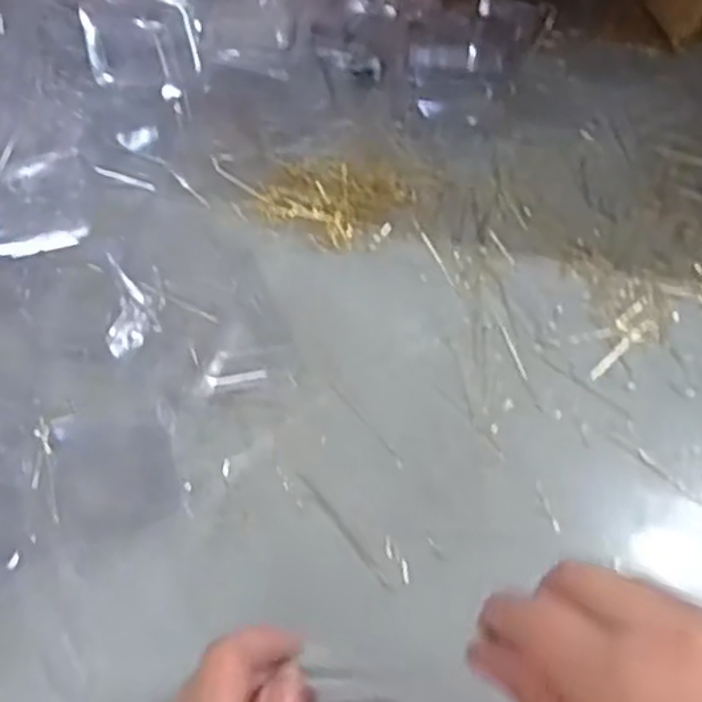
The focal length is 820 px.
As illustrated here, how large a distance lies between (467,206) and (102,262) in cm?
25.1

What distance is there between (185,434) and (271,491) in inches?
2.27

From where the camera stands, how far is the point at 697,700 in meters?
0.28

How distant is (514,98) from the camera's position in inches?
25.16

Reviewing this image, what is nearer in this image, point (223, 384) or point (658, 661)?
point (658, 661)

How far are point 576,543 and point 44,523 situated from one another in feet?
0.88

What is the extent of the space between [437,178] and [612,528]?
24.7 cm

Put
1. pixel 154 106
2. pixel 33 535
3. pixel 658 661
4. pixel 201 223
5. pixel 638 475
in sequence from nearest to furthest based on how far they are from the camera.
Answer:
pixel 658 661 → pixel 33 535 → pixel 638 475 → pixel 201 223 → pixel 154 106

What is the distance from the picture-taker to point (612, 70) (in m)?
0.67

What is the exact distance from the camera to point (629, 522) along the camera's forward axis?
1.543 ft

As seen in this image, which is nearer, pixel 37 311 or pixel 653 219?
pixel 37 311

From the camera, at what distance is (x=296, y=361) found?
0.51 m

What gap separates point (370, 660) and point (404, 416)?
0.13 meters

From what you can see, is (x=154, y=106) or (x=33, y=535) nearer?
(x=33, y=535)

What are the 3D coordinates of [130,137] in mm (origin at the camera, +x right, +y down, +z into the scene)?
(-165, -159, 582)

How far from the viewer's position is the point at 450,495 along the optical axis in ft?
1.54

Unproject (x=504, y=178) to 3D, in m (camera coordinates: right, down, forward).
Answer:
(0.102, -0.124, 0.602)

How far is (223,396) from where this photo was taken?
1.604 ft

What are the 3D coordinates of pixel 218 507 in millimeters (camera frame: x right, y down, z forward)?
(-74, 81, 454)

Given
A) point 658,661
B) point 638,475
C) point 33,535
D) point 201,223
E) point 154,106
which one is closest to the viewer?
point 658,661

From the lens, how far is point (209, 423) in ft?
1.57

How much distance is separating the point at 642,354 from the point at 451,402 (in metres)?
0.12

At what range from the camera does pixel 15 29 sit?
53.0cm
